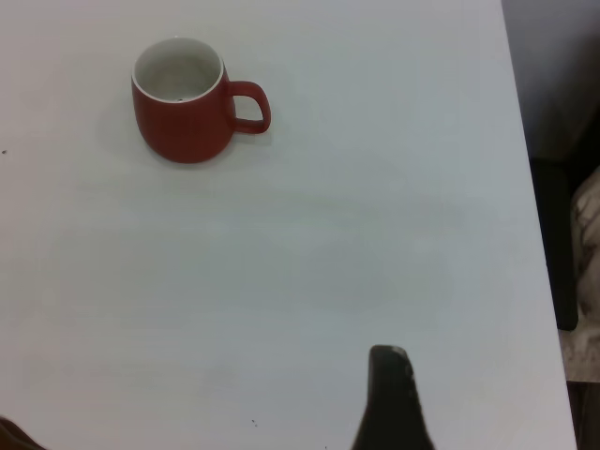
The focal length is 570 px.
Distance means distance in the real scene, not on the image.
The distance from the point at (x=293, y=249) to the point at (x=123, y=24) is 0.341 m.
Seen from the camera, the point at (x=293, y=249) lies further off than the point at (x=381, y=405) by about 0.423 m.
From the lens, the point at (x=357, y=367) is about 0.474 m away.
Of the point at (x=123, y=24) and the point at (x=424, y=271), the lower depth value goes to the point at (x=424, y=271).
The distance between the lens and the point at (x=470, y=100) is 0.619 m.
Seen from the camera, the point at (x=276, y=114) lies at a depth of 0.598 m.
